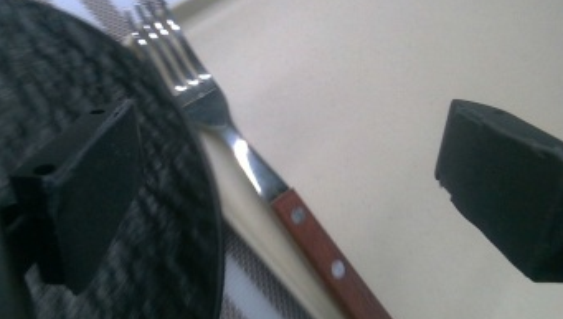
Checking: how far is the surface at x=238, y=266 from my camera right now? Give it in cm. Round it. 15 centimetres.
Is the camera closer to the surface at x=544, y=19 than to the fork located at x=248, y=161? No.
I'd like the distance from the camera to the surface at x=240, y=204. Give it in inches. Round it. 6 inches.
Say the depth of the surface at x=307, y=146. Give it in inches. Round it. 7 inches.
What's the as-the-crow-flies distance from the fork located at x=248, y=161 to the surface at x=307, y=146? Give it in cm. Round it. 3 centimetres.
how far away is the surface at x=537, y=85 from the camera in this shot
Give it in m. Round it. 0.23 metres.
